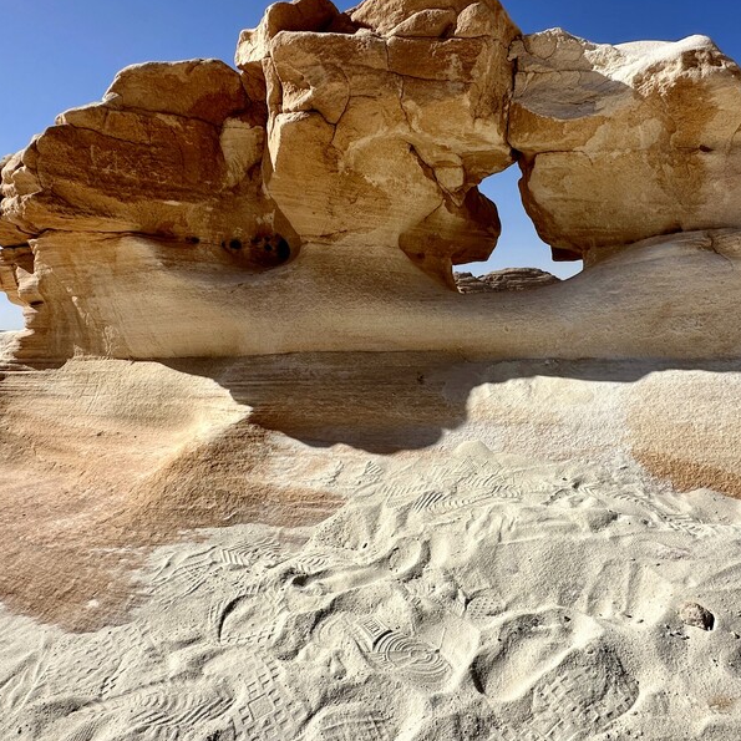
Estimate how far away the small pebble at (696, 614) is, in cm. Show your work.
Edges: (678, 610), (715, 621)
Real span ≈ 14.7 cm
Span in pixels = √((715 - 678)² + (621 - 610)²) = 39 px
Focal length ≈ 500 px
Depth = focal length × real span / span in pixels = 500 × 14.7 / 39 = 188.5 cm
